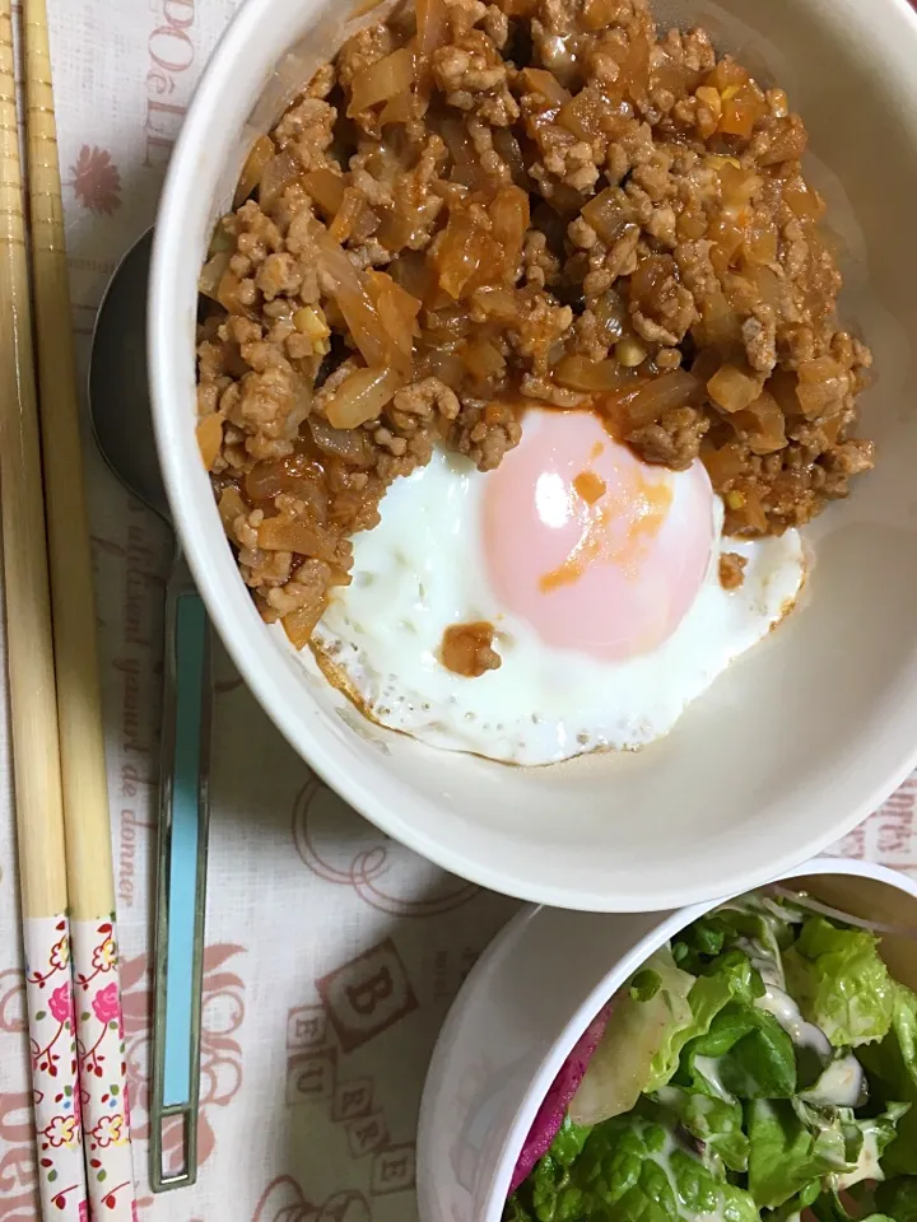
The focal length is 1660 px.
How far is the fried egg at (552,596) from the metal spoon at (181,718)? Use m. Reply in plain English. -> That's roughly 0.073 meters.
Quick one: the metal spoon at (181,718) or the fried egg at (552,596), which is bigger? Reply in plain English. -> The metal spoon, in real size.
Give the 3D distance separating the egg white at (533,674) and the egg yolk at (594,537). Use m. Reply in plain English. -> My estimate is 0.027 meters.
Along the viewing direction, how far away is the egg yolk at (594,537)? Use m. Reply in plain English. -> I'd estimate 0.300 meters.
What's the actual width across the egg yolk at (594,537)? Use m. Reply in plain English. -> Probably around 0.043 meters.
